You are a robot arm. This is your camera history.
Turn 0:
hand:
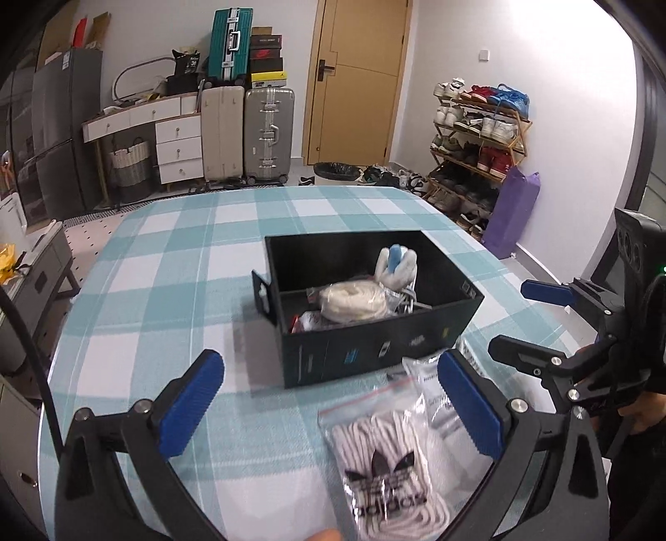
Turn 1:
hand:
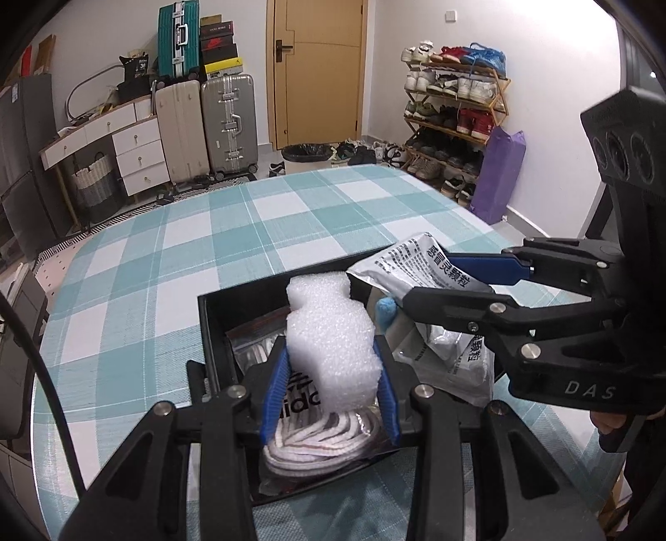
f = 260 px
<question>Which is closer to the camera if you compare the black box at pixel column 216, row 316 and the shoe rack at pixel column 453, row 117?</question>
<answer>the black box</answer>
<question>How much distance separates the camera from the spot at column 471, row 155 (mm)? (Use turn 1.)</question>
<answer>1215 millimetres</answer>
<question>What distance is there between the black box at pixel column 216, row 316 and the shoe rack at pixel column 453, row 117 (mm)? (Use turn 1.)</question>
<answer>1611 millimetres</answer>
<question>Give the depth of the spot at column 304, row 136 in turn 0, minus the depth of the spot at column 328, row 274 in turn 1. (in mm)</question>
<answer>1921 millimetres</answer>
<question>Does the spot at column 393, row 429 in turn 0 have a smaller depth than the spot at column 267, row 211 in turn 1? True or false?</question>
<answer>true</answer>
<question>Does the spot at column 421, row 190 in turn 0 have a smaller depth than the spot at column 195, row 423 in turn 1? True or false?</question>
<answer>false</answer>
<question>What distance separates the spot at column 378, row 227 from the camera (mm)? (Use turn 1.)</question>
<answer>335 millimetres</answer>
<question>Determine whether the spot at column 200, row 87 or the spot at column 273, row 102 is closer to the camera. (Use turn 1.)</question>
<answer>the spot at column 200, row 87</answer>
